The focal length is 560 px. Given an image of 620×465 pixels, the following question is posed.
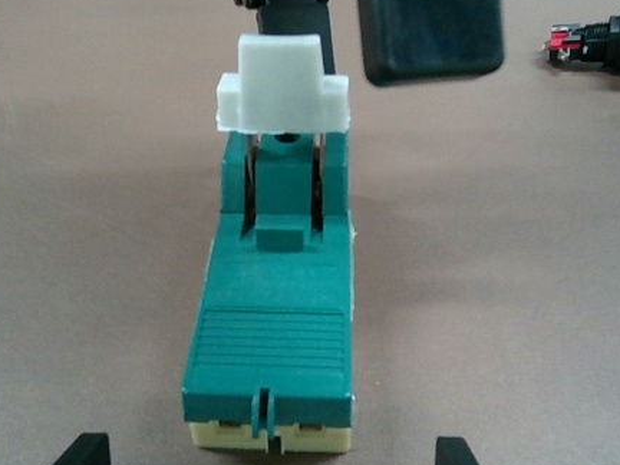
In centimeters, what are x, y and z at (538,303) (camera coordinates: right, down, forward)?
(8.1, 2.5, 19.5)

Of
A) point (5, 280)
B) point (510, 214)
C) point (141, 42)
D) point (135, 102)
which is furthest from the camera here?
point (141, 42)

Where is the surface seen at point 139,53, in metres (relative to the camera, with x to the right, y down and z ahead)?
(-0.108, -0.113, 0.358)

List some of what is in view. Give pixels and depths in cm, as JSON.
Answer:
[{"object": "white toggle", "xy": [282, 82], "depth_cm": 16.1}]

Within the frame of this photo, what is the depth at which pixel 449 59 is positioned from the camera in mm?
129

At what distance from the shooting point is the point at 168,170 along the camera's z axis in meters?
0.260

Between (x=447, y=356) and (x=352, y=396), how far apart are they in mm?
54

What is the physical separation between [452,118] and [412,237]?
3.96 inches

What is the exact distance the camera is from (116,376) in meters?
0.173

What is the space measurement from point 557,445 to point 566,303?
58mm

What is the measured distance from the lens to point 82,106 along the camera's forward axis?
0.306m

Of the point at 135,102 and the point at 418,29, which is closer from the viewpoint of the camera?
the point at 418,29

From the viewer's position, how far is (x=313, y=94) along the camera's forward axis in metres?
0.163

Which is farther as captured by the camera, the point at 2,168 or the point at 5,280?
the point at 2,168

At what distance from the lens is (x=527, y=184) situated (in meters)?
0.249

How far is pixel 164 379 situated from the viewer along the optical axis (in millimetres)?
172

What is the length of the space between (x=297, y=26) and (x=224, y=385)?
0.351 feet

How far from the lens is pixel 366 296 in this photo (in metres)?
0.198
